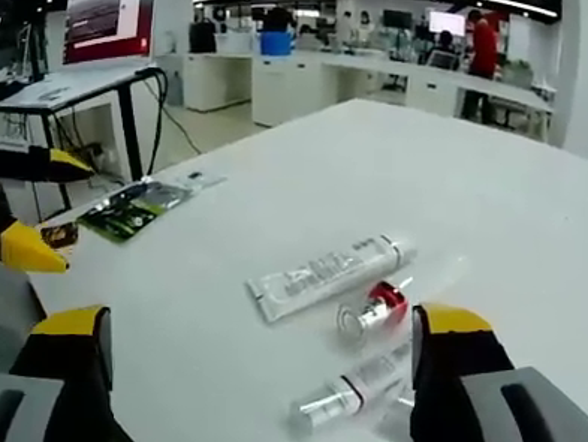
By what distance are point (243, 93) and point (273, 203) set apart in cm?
375.9

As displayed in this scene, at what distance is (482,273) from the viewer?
13.42 inches

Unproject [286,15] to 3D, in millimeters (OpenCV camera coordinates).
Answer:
(-45, -2871, 3798)

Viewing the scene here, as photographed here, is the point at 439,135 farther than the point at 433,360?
Yes

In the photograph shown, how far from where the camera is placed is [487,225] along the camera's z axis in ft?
1.413

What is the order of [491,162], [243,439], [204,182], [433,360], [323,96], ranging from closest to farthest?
1. [433,360]
2. [243,439]
3. [204,182]
4. [491,162]
5. [323,96]

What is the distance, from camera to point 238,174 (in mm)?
545

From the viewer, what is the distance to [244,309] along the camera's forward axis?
29.7 centimetres

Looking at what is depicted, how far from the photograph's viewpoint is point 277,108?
288.9cm

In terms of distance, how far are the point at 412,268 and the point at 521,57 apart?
604.2 centimetres

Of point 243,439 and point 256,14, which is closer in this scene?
point 243,439

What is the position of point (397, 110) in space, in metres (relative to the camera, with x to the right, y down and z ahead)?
(0.382, -0.387, 1.055)

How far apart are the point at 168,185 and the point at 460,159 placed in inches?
24.78

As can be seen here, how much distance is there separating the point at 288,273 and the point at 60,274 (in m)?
0.266

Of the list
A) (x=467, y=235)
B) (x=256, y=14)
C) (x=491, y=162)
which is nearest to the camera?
(x=467, y=235)

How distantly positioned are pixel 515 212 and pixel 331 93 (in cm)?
260.7

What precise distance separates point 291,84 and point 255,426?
9.380ft

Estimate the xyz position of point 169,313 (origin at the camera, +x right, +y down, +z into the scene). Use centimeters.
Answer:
(-11.6, 9.3, 28.0)

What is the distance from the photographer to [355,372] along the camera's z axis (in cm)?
21.6

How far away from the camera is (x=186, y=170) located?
547 millimetres

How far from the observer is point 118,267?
32.3 cm

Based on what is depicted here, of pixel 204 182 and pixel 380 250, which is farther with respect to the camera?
pixel 204 182

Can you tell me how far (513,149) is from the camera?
2.501ft
